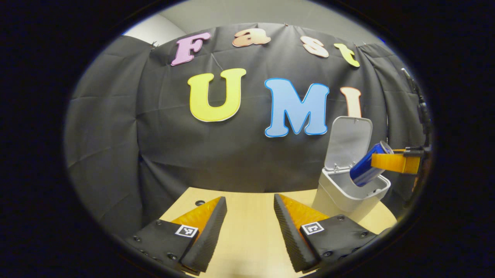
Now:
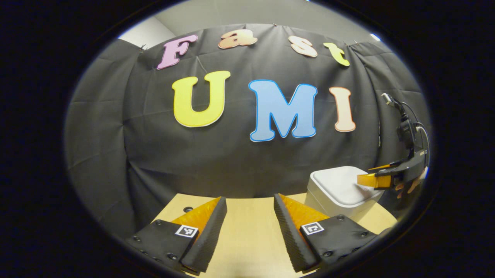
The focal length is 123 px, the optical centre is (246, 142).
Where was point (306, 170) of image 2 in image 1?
[318, 166]
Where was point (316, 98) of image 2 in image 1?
[328, 97]
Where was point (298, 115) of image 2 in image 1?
[311, 113]
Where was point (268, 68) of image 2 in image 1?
[282, 67]
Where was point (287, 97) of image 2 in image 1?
[301, 96]
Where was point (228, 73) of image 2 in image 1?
[244, 71]
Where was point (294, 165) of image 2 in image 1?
[305, 161]
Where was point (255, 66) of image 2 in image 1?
[270, 65]
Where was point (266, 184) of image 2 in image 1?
[278, 179]
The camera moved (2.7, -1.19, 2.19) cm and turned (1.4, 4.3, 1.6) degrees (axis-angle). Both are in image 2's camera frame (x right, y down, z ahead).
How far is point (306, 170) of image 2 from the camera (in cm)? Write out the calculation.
Same point in image 1: (318, 166)
Lens distortion: too large to triangulate
Estimated depth ≈ 61.0 cm
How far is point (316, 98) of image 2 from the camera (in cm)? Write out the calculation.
Same point in image 1: (328, 97)
Lens distortion: too large to triangulate
Estimated depth ≈ 55.2 cm
